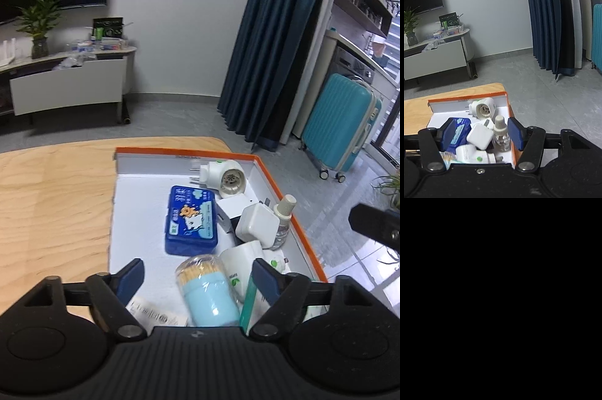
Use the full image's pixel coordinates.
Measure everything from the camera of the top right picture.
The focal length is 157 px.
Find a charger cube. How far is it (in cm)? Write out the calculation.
Location: (479, 135)
Endpoints: (470, 130), (490, 142)
Size in the image = √((490 - 470)² + (142 - 130)²) = 23 px
Real size ≈ 4.3 cm
Distance = focal length × real size / size in the image = 157 × 4.3 / 23 = 29.4 cm
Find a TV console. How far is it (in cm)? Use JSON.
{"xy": [429, 60], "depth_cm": 128.8}
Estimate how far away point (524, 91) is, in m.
1.180
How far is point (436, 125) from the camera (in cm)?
40.8
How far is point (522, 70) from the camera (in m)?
1.496
